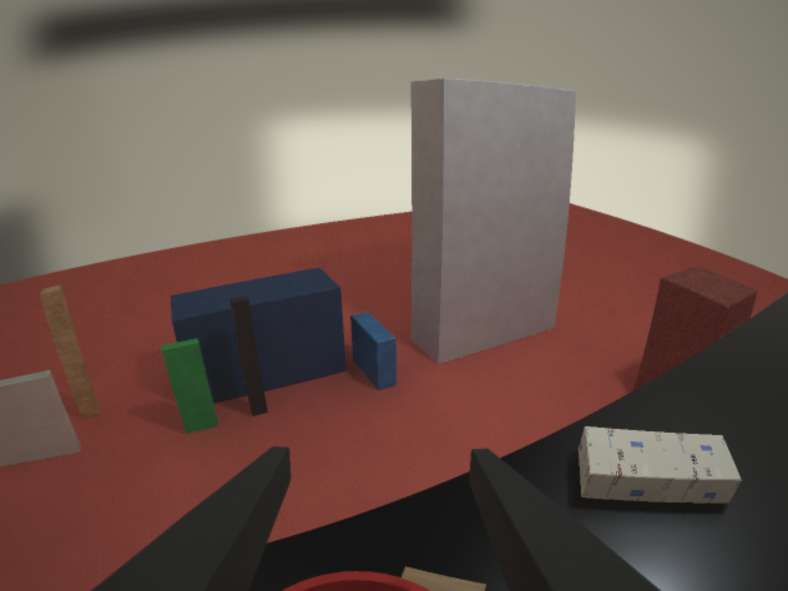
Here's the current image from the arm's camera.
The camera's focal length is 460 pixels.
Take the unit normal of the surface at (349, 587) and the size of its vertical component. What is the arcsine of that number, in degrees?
0
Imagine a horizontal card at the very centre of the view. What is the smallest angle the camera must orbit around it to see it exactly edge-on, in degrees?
23
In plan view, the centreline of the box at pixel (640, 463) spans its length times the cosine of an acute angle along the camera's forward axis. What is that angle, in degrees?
75
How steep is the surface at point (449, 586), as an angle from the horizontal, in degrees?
0
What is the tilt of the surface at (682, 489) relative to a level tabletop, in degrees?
90
